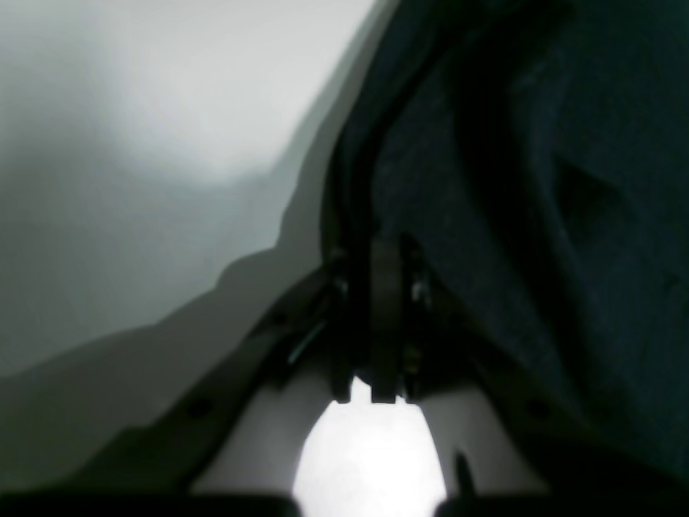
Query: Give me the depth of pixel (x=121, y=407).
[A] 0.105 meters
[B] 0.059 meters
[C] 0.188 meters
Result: A
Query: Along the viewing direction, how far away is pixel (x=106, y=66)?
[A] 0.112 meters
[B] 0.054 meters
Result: A
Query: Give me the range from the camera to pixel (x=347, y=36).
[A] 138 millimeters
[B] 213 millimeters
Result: A
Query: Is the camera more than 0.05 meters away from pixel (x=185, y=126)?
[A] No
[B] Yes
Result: B
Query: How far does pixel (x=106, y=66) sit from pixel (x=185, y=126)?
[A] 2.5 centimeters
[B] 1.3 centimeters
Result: A
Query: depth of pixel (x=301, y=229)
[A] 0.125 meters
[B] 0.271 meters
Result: A
